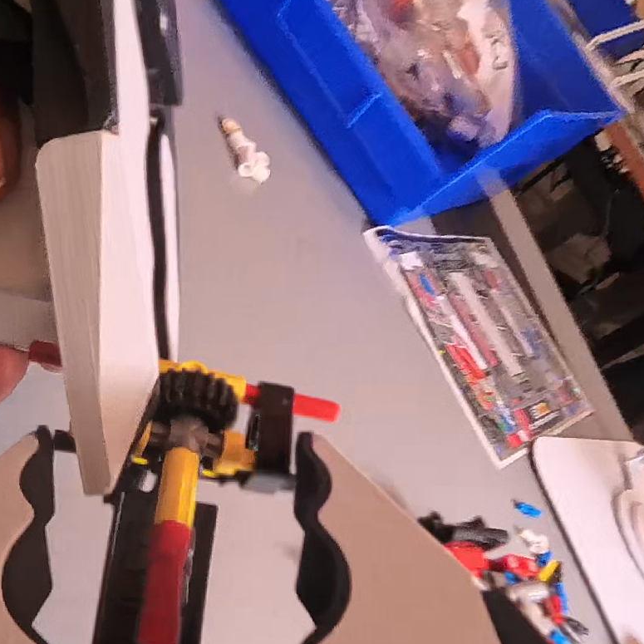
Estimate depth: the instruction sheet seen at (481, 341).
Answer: 48.6 centimetres
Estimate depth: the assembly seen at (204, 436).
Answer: 13.4 centimetres
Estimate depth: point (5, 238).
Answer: 13.2 centimetres
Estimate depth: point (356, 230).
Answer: 44.1 centimetres
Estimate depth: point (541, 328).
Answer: 58.8 centimetres
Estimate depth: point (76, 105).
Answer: 12.5 centimetres
